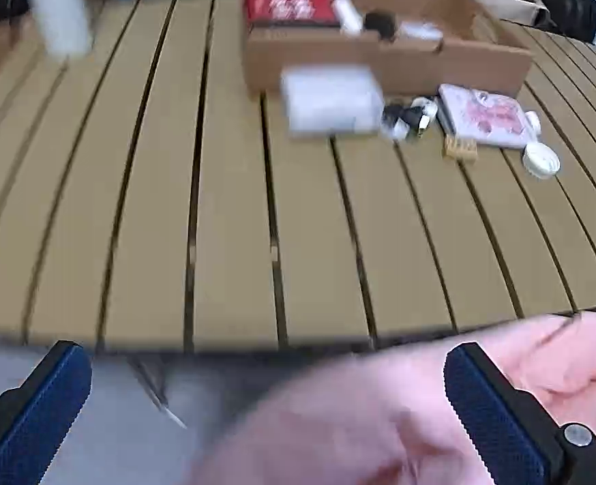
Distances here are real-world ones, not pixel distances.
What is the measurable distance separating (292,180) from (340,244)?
6.9 centimetres

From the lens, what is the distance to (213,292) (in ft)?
0.887

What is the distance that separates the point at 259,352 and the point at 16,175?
269 mm

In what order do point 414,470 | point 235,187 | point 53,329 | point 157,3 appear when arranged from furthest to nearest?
point 157,3 > point 235,187 > point 53,329 > point 414,470

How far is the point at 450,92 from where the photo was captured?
0.394m

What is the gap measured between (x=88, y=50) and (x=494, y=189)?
18.83 inches

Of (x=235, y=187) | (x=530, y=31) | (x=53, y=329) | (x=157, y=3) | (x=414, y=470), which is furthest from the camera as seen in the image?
(x=530, y=31)

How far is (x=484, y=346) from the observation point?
0.230 m

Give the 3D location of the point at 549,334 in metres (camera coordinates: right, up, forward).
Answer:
(0.161, -0.059, 0.229)

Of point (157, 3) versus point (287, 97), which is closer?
point (287, 97)

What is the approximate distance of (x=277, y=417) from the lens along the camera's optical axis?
0.653ft

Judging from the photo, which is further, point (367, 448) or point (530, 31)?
point (530, 31)

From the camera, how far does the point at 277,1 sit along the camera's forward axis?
0.453 m

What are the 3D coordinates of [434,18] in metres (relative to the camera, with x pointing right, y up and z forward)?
(0.208, 0.326, 0.534)

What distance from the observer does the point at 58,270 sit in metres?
0.266

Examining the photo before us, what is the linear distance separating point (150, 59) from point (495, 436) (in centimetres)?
47.6

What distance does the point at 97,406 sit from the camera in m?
0.683

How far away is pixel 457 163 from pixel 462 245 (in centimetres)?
9.5

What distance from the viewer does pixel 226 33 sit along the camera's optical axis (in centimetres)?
46.6

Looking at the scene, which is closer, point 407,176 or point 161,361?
point 161,361

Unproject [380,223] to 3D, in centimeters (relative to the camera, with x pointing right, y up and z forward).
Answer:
(6.2, 1.4, 31.4)

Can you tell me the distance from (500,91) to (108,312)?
1.463ft

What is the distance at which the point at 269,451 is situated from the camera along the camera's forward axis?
0.187 m
